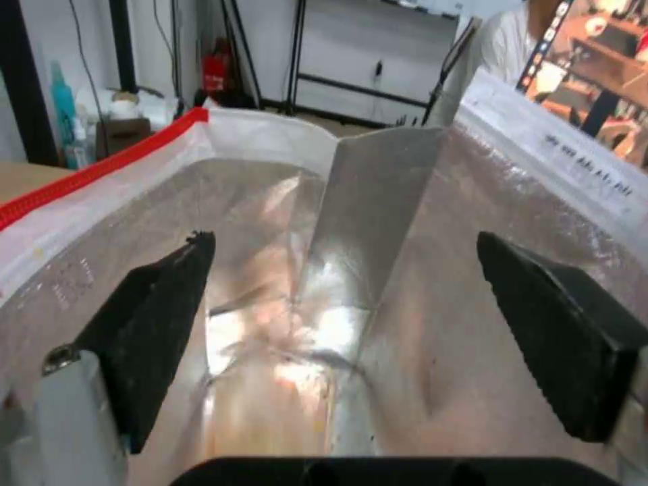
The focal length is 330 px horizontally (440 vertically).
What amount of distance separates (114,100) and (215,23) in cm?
181.0

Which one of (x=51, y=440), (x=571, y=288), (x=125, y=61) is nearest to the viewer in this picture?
(x=51, y=440)

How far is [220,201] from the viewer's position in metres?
0.26

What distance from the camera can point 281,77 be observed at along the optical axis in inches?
109.22

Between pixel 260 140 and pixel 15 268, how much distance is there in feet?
0.50

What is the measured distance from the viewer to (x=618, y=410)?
76 millimetres

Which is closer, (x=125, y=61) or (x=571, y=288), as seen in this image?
(x=571, y=288)

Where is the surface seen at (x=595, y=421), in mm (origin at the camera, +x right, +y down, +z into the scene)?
(64, 32, 77)

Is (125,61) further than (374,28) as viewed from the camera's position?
No

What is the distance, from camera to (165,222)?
225 mm

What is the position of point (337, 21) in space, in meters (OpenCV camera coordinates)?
(0.090, -1.314, 2.603)

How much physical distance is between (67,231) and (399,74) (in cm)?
303.9

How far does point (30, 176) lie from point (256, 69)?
236.8 centimetres

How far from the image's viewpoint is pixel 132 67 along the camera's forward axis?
3.781 ft

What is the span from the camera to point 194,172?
0.734ft

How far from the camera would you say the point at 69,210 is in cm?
16.2

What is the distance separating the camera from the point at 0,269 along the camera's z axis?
14.0 centimetres

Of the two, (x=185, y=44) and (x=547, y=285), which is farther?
(x=185, y=44)

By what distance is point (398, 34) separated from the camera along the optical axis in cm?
270.2

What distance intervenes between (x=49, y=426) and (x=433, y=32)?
10.250 ft

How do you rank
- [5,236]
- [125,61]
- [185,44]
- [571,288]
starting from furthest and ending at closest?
[185,44]
[125,61]
[5,236]
[571,288]

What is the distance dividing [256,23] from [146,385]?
111.53 inches

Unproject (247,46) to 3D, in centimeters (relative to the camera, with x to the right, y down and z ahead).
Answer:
(-59.4, -110.7, 248.1)
